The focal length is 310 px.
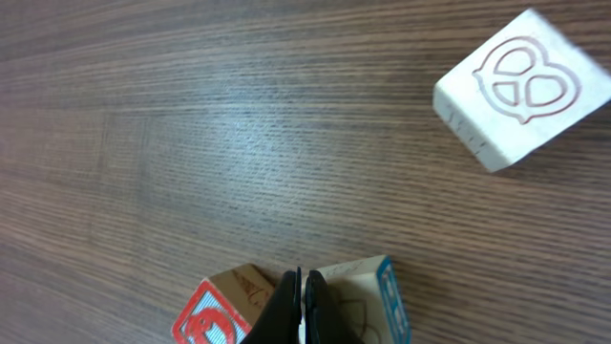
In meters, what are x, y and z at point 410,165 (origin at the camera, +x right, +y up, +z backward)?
(0.042, 0.002, -0.119)

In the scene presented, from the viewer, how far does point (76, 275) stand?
7.60 inches

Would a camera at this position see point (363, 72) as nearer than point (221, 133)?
Yes

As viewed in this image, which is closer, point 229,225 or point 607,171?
point 607,171

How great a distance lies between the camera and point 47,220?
0.21 metres

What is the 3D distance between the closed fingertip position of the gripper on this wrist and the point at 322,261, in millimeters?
37

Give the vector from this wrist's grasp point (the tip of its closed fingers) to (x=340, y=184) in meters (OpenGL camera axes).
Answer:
(0.016, 0.029, -0.035)

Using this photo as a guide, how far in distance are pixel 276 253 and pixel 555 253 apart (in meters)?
0.10

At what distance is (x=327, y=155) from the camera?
133 mm

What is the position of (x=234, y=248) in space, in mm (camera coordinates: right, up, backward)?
(-33, -37, -148)

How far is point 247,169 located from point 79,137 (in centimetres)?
13.3

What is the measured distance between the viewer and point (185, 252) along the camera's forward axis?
0.16 meters

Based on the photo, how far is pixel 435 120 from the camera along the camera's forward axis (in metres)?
0.12

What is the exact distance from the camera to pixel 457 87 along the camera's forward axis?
0.09m

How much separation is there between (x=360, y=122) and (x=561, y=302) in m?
0.09

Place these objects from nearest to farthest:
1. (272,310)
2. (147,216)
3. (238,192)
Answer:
(272,310) → (238,192) → (147,216)

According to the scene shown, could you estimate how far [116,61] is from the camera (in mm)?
191

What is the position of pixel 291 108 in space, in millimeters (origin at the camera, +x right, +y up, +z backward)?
(-5, 28, -141)

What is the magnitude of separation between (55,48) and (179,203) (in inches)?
6.36

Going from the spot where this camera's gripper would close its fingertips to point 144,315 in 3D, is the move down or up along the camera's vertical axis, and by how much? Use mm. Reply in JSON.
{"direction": "down", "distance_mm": 44}

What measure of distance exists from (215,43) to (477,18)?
121 mm

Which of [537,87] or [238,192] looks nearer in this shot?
[537,87]

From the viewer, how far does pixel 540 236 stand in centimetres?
10.1

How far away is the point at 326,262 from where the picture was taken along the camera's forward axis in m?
0.13

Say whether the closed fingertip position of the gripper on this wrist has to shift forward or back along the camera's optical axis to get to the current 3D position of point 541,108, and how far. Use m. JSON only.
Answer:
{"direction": "back", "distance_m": 0.017}

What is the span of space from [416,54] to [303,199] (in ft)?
0.24

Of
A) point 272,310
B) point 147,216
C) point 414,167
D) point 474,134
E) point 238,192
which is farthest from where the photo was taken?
point 147,216
